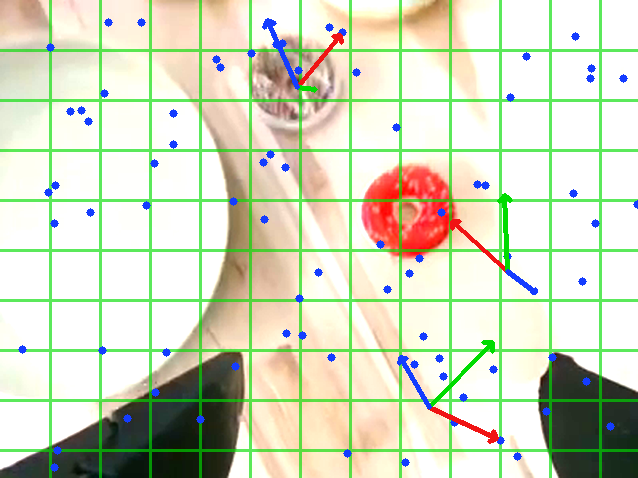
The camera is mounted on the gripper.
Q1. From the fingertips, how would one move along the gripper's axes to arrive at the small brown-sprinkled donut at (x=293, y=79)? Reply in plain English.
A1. The fingertips will meet the small brown-sprinkled donut at (x=293, y=79) after a gripper-frame move of 4.4 cm left, 6.9 cm up and 21.8 cm forward.

